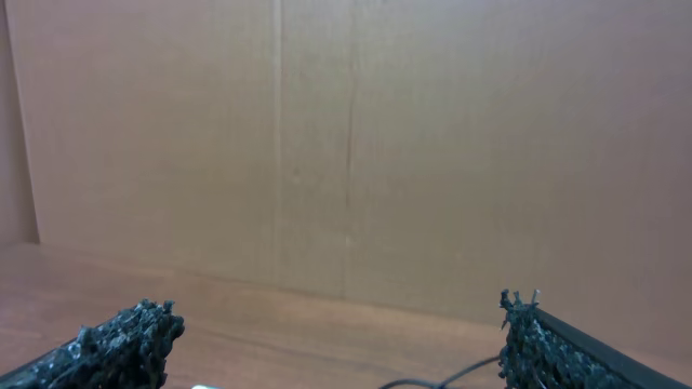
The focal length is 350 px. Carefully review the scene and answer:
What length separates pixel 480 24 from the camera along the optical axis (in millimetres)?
508

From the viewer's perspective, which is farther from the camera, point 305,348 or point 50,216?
point 50,216

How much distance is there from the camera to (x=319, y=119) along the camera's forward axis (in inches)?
24.10

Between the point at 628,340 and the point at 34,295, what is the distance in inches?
40.36

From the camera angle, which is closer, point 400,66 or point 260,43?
point 400,66

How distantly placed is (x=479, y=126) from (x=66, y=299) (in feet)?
2.575

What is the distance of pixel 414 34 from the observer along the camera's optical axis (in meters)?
0.538

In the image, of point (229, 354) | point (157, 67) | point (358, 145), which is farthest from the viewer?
point (157, 67)

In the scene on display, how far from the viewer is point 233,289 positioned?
694mm

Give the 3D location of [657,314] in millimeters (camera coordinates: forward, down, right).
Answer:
(509, 179, 461)

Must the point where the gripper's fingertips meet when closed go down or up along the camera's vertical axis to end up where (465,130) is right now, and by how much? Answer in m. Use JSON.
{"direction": "up", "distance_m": 0.132}

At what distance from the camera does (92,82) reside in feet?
2.464

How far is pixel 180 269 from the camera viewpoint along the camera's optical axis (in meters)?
0.770

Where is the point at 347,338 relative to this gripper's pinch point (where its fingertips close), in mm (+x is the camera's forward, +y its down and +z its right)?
(448, 191, 7)

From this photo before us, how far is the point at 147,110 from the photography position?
0.720m

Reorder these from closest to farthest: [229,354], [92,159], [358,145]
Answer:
[229,354] → [358,145] → [92,159]

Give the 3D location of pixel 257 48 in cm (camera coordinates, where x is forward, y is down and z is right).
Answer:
(62.1, -25.8, -15.1)

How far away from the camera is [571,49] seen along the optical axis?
1.573 feet

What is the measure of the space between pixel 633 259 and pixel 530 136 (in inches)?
9.15

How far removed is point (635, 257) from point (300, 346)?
1.666ft

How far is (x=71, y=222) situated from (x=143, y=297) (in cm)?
37.6

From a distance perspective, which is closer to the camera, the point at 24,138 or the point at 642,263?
the point at 642,263

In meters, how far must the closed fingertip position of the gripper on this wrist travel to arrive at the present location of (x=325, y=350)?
0.462

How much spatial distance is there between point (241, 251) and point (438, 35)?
0.533 metres

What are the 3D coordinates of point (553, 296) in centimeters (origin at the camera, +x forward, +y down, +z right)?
(54.8, 16.3, 33.1)

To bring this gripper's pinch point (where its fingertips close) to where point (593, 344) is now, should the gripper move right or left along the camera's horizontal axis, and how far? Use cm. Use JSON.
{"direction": "right", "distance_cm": 5.0}

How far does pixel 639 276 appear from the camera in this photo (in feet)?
1.665
